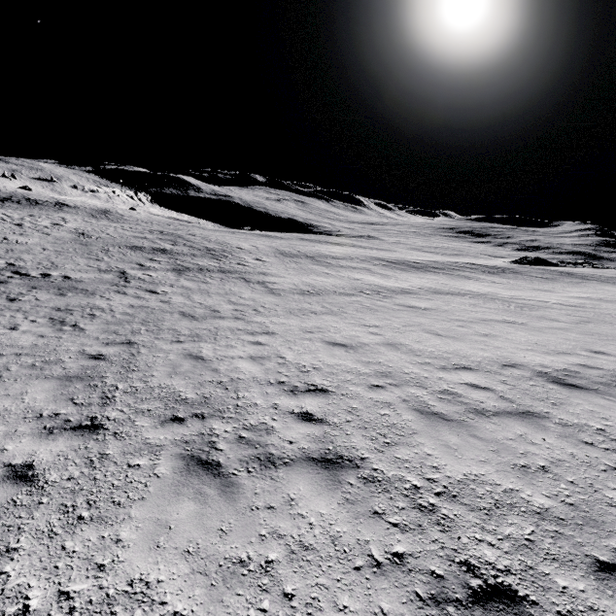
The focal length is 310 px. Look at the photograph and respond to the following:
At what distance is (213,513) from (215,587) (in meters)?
0.82

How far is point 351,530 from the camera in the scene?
347 cm

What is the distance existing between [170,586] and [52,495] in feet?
6.93

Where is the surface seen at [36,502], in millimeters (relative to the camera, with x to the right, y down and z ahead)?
(-3239, 2322, 3706)

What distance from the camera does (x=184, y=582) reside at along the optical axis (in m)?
2.91

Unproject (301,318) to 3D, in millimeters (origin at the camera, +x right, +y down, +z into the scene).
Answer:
(-258, 411, 12539)

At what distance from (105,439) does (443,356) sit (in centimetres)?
820

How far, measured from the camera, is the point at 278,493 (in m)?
3.95

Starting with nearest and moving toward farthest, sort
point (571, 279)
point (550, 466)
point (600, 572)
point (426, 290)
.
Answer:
1. point (600, 572)
2. point (550, 466)
3. point (426, 290)
4. point (571, 279)

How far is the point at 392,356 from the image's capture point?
8.79 meters

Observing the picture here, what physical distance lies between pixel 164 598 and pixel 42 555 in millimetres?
1424

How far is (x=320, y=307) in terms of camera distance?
570 inches

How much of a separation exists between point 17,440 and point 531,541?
7.08 metres

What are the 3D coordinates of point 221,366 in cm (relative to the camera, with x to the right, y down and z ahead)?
(-213, 144, 761)

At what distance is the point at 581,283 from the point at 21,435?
44454 millimetres

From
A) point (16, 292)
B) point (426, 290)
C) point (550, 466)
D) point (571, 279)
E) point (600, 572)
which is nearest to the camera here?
point (600, 572)

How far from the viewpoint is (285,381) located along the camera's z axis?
7.00m

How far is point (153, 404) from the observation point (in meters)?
5.89

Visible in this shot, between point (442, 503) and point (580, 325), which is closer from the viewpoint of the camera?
point (442, 503)

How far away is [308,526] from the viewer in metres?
3.51

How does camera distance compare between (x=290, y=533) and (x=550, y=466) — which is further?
(x=550, y=466)

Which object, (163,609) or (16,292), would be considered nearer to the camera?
(163,609)

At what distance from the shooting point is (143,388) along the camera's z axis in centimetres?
648
